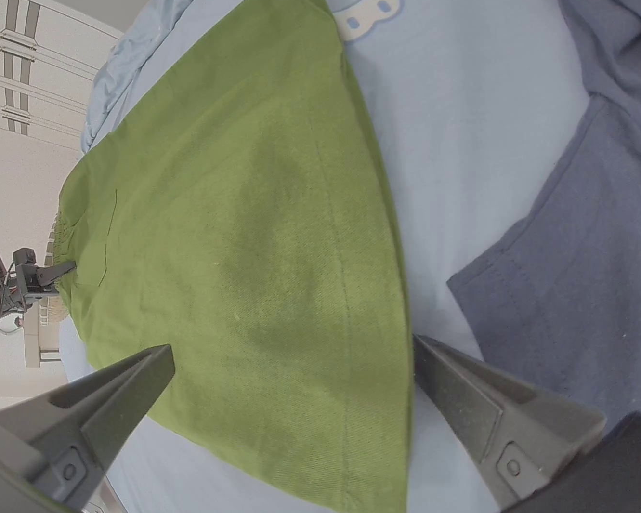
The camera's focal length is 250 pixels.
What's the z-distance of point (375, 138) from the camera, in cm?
9.6 centimeters.
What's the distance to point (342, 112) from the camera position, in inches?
3.8 inches.
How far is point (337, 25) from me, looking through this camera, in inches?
4.4 inches.
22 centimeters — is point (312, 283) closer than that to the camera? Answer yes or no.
Yes.
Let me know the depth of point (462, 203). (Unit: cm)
8.1 centimeters.
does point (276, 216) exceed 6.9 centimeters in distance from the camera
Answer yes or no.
Yes.
